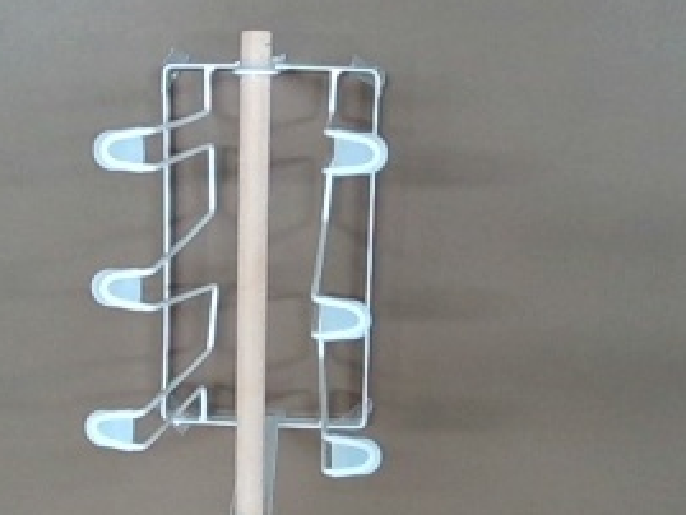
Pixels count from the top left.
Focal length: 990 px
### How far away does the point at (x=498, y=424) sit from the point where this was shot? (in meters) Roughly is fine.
about 0.65 meters

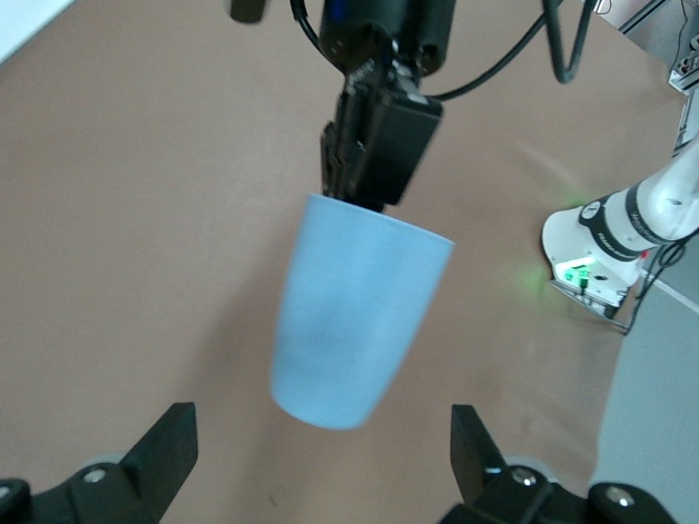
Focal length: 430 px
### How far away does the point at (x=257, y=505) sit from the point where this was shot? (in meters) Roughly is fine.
about 0.60 meters

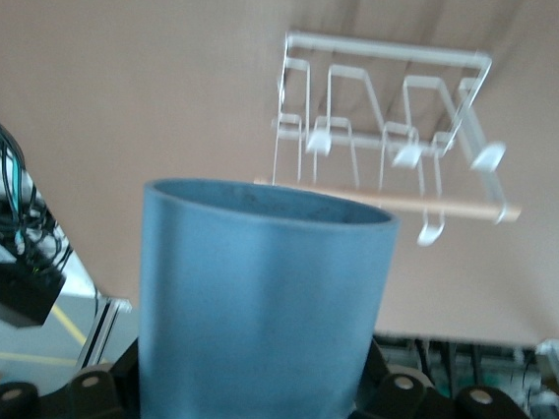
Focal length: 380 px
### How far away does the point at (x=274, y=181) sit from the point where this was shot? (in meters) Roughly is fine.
about 0.60 meters

